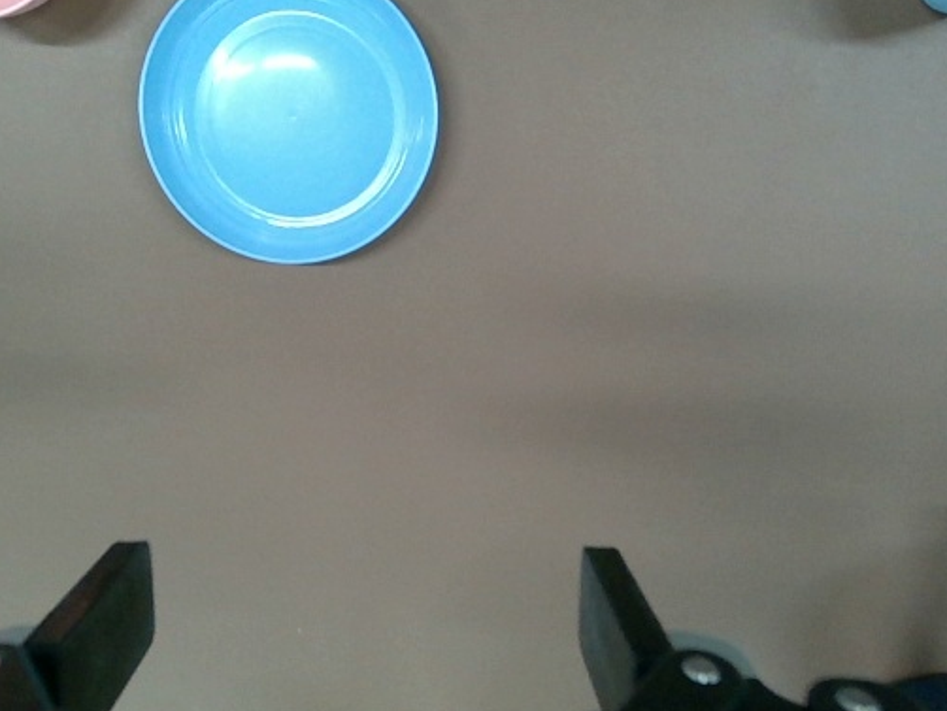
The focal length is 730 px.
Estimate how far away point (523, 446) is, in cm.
55.3
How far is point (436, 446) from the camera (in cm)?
55.5
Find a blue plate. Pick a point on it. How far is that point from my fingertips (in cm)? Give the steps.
Where the fingertips would meet: at (373, 564), depth ≈ 16.4 cm
Blue plate: at (289, 97), depth ≈ 49.5 cm
Forward = object depth − fingertip depth = 49.5 − 16.4 = 33.1 cm
Right of the fingertips ≈ -7.9 cm
Down from the fingertips ≈ -19.7 cm
Straight-line distance = √(forward² + right² + down²) = √(33.1² + (-7.9)² + (-19.7)²) = 39.3 cm
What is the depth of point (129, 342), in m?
0.543
